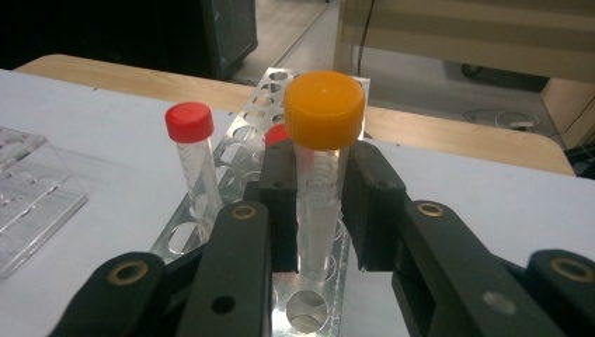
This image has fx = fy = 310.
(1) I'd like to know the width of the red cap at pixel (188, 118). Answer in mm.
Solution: 20 millimeters
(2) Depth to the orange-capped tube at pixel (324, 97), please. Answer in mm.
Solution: 69 millimeters
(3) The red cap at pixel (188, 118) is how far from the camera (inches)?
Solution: 5.4 inches
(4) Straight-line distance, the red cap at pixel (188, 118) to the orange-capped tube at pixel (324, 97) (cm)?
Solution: 8.8 centimeters
